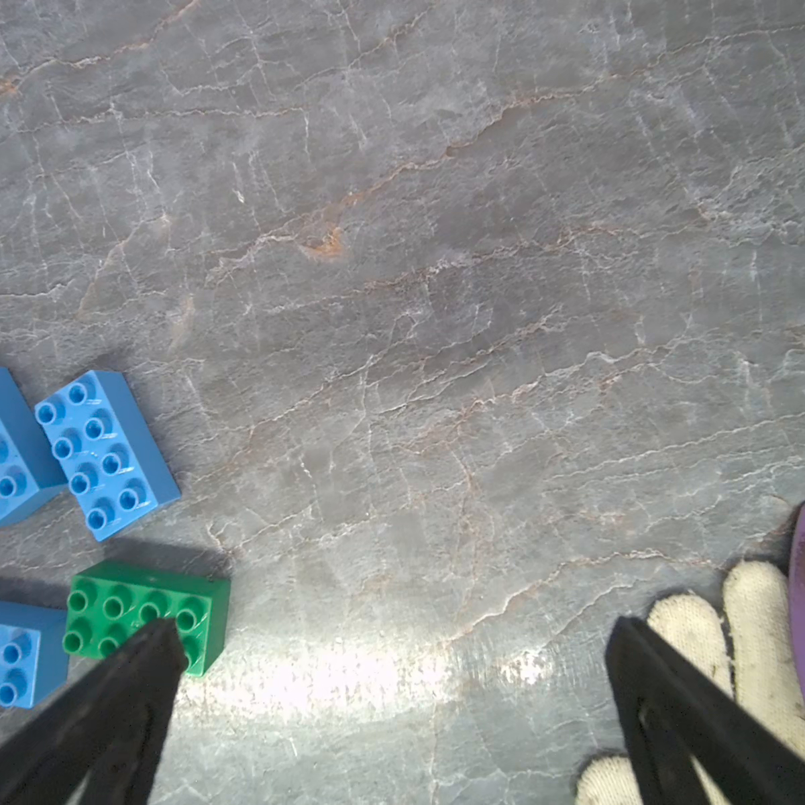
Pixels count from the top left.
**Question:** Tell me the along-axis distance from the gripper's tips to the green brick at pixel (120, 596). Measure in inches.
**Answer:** 2.8 in.

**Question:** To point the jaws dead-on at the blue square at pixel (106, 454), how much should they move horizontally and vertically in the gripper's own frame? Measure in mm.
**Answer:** It's 122 mm left and 21 mm down in the gripper's frame.

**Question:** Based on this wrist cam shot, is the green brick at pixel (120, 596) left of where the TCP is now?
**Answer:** yes

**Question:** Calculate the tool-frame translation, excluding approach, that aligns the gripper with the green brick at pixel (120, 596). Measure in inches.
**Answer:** Go 4.6 in left and 2.8 in down.

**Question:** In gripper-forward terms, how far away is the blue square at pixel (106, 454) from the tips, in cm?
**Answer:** About 9.7 cm along the axis.

